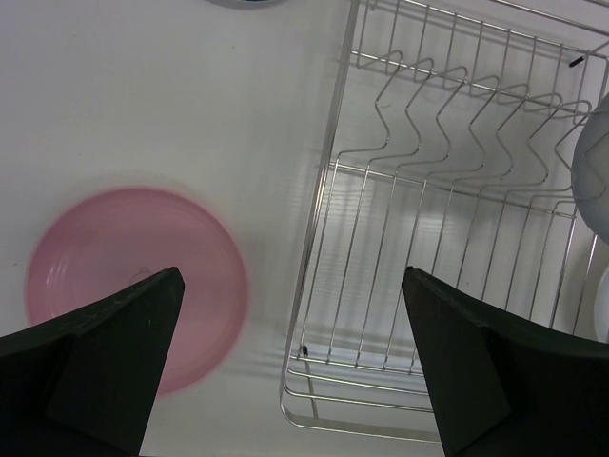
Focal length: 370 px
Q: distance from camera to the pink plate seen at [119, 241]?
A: 34.7 centimetres
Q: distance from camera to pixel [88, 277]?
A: 34.6 centimetres
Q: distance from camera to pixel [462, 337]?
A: 9.3 centimetres
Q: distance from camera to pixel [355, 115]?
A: 37.6 centimetres
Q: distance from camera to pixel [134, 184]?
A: 35.1 centimetres
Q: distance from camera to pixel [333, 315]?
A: 38.7 centimetres
